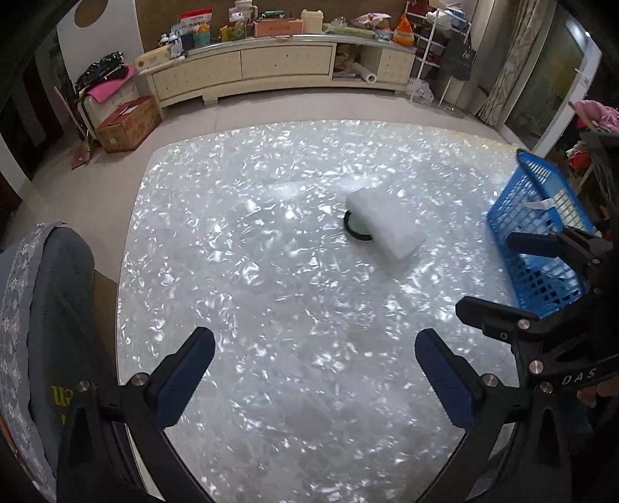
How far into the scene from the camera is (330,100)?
3.989ft

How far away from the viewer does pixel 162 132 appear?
1.03 m

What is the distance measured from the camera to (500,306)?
0.312 feet

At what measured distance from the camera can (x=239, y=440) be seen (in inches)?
6.50

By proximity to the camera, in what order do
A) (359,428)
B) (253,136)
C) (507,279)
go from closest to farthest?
(359,428)
(507,279)
(253,136)

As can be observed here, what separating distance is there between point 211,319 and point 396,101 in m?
1.75

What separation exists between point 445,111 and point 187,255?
203.5 centimetres

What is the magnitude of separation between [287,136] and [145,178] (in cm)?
24.6

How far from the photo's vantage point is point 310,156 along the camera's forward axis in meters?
0.33

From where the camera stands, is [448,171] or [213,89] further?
[213,89]

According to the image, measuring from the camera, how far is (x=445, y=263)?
267 mm

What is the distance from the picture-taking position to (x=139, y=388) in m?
0.06

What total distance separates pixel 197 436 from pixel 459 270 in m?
0.35

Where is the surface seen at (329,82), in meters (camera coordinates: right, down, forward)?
(0.103, -1.144, 1.224)

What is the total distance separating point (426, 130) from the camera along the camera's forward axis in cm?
40.8

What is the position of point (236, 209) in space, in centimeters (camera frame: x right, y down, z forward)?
(-9.4, -6.2, 27.9)

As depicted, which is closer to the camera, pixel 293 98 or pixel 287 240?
pixel 287 240

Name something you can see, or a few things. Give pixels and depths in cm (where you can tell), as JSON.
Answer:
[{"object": "black ring", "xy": [354, 233]}, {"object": "cardboard box", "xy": [128, 122]}, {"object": "white foam sponge block", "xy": [385, 224], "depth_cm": 25.2}, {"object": "blue plastic basket", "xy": [521, 264]}, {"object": "long cluttered cabinet", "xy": [271, 66], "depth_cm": 104.1}, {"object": "shiny pearl-patterned table", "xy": [232, 232], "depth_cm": 26.3}]
